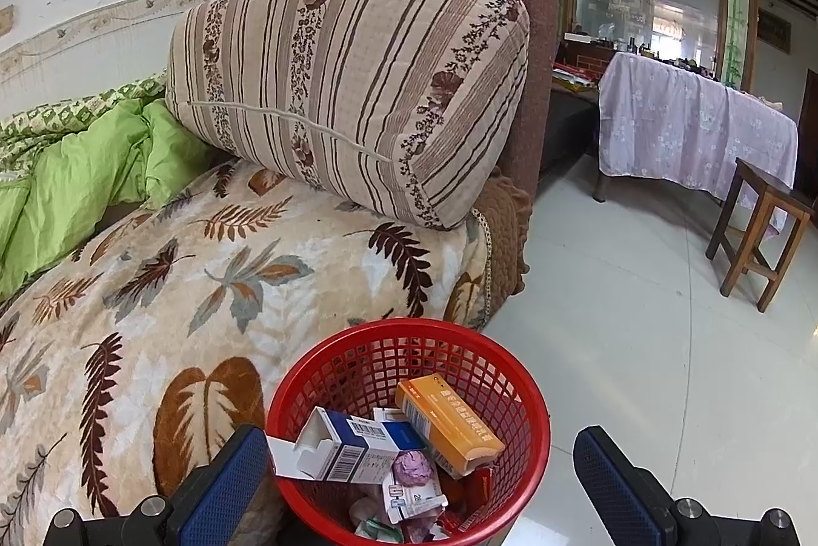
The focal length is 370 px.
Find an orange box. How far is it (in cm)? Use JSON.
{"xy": [449, 424], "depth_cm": 29.3}
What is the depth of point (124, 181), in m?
0.588
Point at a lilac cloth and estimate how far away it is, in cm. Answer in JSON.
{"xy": [689, 124], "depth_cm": 114.1}
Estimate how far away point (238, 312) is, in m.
0.351
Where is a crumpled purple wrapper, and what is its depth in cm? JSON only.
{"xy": [411, 468], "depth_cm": 29.0}
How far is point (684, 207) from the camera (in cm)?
167.3
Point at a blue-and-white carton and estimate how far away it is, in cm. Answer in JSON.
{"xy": [349, 449], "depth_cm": 24.9}
